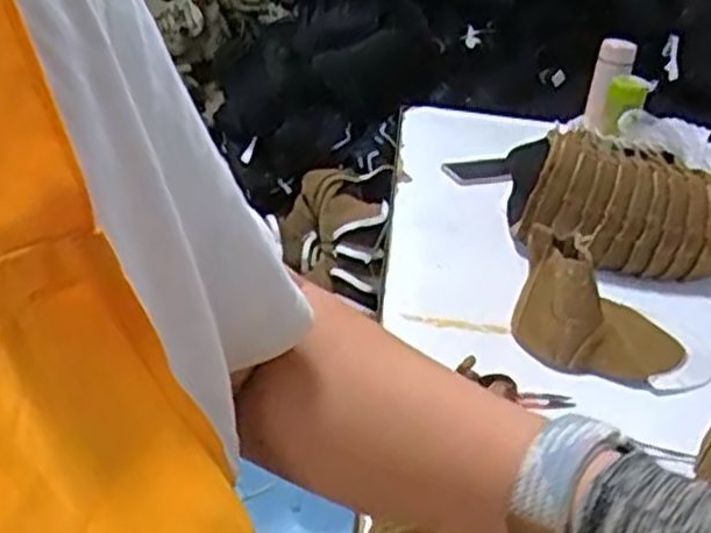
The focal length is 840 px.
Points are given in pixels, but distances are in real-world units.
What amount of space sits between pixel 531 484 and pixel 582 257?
760 mm

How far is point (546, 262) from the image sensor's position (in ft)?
3.481

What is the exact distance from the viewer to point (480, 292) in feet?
4.901

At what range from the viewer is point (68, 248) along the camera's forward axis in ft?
0.730

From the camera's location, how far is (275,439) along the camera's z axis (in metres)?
0.396

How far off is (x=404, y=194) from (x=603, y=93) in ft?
1.399

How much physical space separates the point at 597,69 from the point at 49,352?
1529 millimetres

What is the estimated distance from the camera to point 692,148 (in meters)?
1.641

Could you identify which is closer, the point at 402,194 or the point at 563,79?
the point at 402,194

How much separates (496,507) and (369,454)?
0.198 feet

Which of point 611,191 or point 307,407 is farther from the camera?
point 611,191

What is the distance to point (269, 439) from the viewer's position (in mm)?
398

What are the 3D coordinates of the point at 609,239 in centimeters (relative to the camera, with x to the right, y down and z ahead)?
(38.1, -4.1, 125.5)

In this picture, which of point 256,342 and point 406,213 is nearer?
point 256,342

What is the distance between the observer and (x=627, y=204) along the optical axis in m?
1.246

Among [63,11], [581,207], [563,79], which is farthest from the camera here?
[563,79]

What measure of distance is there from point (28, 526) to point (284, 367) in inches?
7.58

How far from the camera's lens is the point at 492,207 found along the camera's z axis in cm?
150.4

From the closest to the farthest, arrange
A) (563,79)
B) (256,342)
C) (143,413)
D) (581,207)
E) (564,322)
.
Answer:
1. (143,413)
2. (256,342)
3. (564,322)
4. (581,207)
5. (563,79)

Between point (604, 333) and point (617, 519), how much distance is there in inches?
34.36

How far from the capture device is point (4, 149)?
211mm

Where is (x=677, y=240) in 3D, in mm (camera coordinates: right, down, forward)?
(475, -39, 1229)

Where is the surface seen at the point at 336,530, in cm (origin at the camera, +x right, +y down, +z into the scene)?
(-1.7, 23.8, 76.2)
